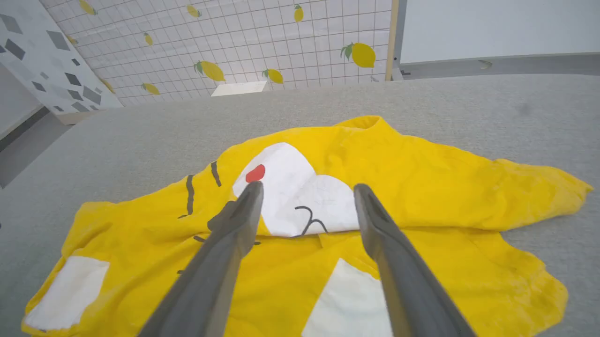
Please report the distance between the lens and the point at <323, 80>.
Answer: 89.9 centimetres.
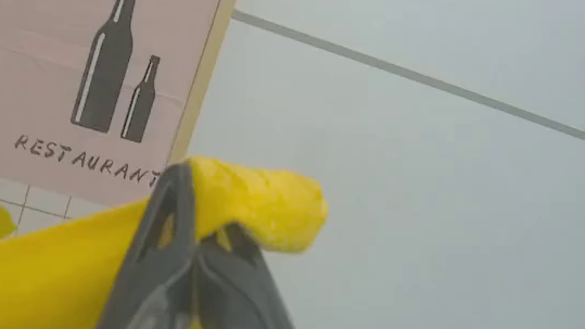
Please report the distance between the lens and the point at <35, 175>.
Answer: 58.7 centimetres.
